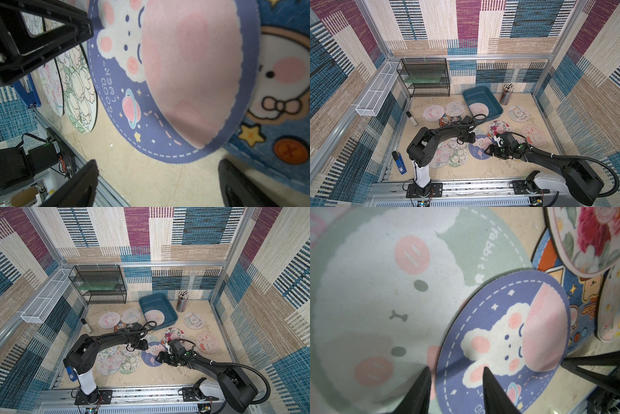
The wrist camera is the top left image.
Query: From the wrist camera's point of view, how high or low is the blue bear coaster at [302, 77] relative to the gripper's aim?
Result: 2.6 inches up
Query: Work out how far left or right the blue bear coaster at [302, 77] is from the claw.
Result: 2.6 inches right
